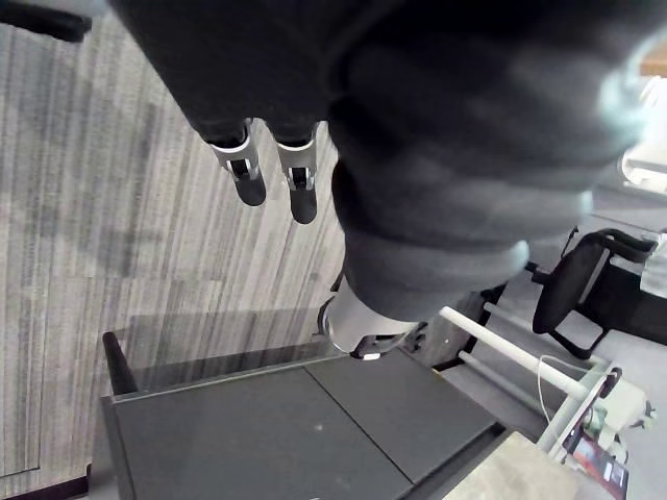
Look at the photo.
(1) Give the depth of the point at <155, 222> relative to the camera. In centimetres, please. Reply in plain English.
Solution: It's about 63.8 centimetres away.
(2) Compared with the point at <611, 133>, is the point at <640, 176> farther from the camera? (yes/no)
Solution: Yes
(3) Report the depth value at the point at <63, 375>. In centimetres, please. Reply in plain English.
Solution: 65.2 centimetres from the camera.
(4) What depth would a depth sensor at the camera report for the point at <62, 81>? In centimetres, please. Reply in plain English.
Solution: Around 46.8 centimetres.
